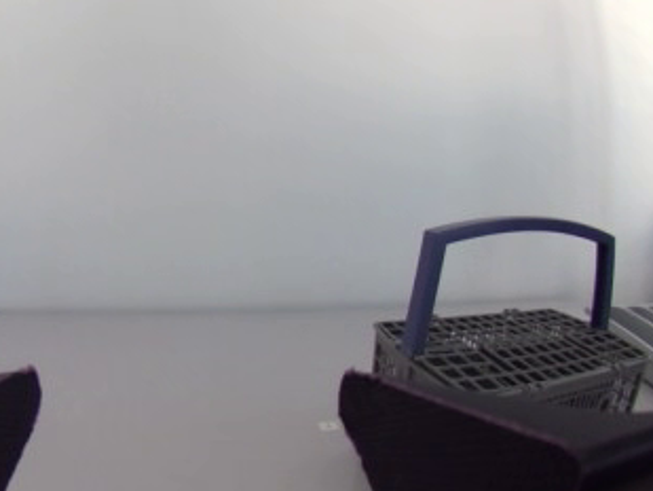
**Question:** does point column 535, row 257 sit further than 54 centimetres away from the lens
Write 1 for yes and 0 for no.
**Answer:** 1

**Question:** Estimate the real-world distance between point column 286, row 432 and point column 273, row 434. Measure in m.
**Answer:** My estimate is 0.013 metres.

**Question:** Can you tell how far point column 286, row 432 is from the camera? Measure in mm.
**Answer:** It's about 432 millimetres away.

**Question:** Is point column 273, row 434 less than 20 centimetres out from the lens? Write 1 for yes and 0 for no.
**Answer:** 0

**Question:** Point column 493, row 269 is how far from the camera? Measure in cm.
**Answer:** Roughly 95.1 centimetres.

